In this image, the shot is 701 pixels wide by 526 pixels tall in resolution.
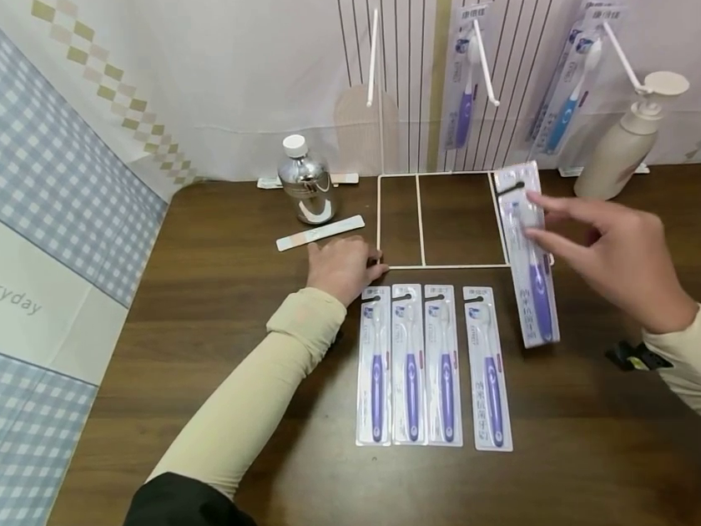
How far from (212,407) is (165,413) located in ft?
0.60

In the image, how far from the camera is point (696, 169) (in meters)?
0.63

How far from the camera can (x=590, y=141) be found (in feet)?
2.04

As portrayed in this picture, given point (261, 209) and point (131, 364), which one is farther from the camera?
point (261, 209)

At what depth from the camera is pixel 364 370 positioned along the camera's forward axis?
0.51 metres

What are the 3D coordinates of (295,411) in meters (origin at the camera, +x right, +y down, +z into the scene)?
(-0.067, 0.204, 0.497)

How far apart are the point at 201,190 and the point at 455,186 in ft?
1.47

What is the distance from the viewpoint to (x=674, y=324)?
1.024 ft

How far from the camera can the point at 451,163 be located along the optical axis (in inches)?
26.41

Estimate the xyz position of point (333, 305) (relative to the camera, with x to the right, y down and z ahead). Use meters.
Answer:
(-0.019, 0.054, 0.460)

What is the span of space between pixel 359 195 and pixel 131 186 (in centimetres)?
35.9

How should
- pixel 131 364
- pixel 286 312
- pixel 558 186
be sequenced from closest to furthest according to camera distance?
pixel 286 312 → pixel 131 364 → pixel 558 186

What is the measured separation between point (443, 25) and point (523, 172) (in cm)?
24.8

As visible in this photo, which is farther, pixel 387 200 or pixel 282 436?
pixel 387 200

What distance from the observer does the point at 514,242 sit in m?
0.41

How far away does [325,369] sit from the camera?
0.53m

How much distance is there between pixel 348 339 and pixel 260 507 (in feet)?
0.74

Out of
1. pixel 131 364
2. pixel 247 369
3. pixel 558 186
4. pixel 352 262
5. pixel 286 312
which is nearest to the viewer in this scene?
pixel 247 369

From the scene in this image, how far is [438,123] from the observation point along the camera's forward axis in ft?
1.95

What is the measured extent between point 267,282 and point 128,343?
207 millimetres

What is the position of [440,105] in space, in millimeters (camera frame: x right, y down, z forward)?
(130, -251, 568)

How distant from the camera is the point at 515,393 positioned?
0.47 m

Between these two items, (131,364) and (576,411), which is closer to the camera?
(576,411)
